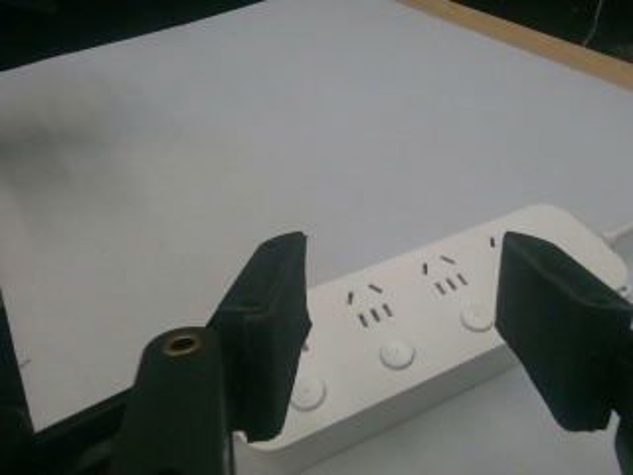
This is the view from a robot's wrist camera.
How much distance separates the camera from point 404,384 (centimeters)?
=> 17.5 centimeters
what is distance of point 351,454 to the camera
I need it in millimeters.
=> 189 millimeters
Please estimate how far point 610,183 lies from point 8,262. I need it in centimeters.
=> 41.4 centimeters
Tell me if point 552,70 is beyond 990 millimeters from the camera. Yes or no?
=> no
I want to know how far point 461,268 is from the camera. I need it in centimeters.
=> 21.4 centimeters
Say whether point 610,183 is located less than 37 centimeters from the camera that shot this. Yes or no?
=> yes
